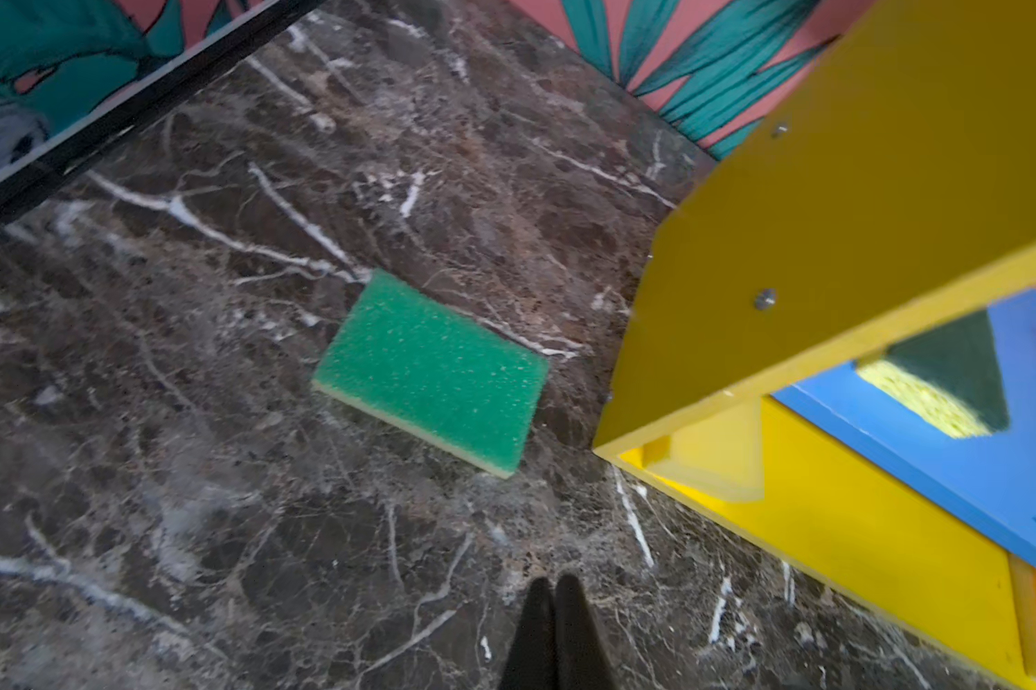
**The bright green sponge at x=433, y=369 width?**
6.9 centimeters

